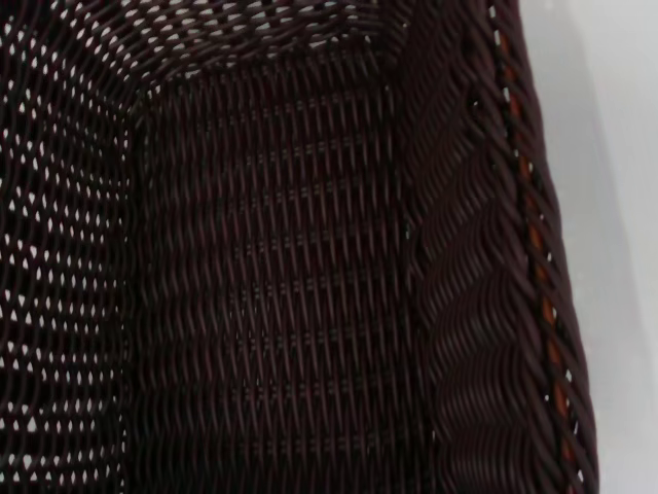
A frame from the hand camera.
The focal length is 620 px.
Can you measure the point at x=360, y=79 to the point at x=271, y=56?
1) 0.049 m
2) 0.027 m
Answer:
1
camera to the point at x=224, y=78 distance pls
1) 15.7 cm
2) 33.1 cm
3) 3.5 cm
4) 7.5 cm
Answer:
2
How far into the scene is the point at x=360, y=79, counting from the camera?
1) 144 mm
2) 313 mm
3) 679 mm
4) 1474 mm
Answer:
2
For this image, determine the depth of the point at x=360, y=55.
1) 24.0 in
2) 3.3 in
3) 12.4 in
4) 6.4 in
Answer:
3
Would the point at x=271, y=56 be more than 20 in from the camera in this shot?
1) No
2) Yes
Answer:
1
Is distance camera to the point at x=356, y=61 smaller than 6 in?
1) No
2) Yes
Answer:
1
